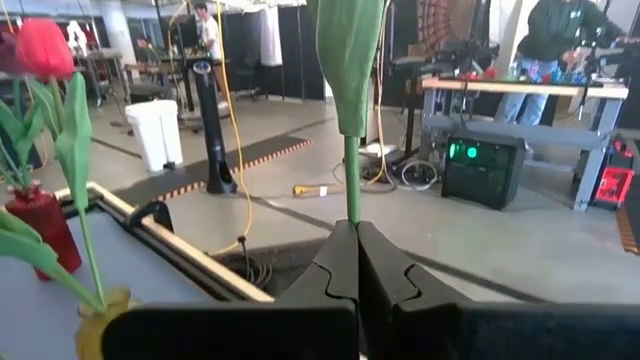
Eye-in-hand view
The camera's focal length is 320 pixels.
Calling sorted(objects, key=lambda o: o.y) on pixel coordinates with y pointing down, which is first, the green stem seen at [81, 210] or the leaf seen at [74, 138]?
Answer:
the leaf
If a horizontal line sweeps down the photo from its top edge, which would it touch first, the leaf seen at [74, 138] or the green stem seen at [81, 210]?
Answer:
the leaf
